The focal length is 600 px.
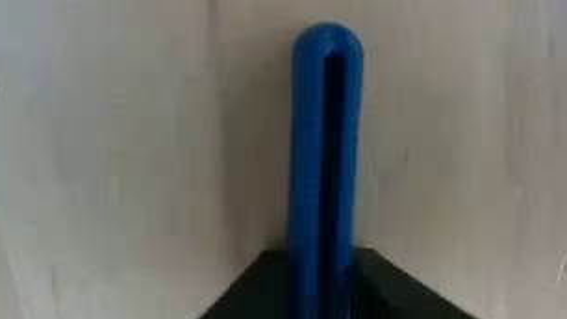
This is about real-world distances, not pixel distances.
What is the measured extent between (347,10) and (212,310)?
0.050 meters

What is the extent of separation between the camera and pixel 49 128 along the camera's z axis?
10.0 centimetres

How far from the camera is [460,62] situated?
0.097 meters

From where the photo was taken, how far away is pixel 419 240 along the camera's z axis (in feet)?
0.346

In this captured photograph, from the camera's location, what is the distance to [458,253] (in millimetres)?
106

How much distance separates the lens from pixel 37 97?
3.88 inches

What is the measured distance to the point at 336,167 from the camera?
0.317ft

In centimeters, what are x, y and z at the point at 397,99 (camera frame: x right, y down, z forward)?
(1.8, -1.0, 9.9)

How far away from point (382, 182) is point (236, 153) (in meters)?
0.025

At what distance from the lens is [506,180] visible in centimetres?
10.3

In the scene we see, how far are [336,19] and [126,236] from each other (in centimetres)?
5.1

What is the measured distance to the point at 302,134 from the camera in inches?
3.73

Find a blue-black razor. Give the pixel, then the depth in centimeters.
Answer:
(325,203), 9.9 centimeters

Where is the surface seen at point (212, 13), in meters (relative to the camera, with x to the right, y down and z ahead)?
(-0.011, -0.023, 0.095)

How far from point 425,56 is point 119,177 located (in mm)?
54
